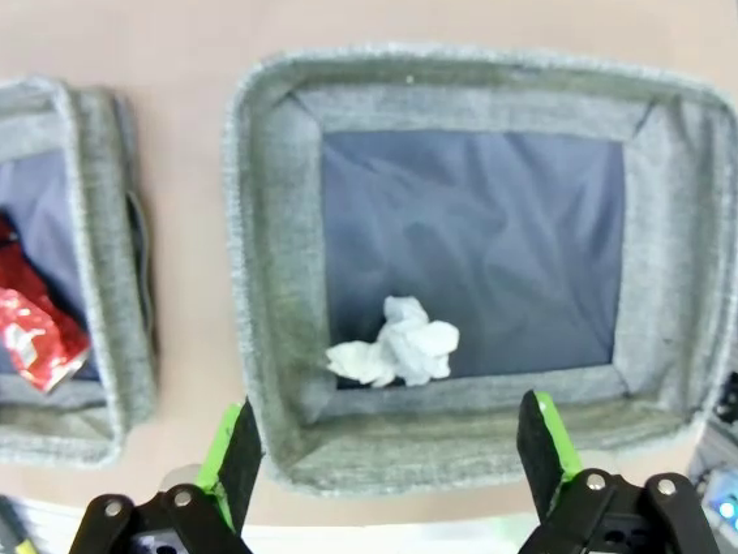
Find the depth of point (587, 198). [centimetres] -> 29.1
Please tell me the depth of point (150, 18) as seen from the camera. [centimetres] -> 24.9
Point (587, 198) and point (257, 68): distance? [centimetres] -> 22.1
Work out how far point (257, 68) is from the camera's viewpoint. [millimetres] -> 183
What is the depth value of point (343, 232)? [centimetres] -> 28.0
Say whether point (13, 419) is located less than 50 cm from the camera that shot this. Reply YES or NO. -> YES.
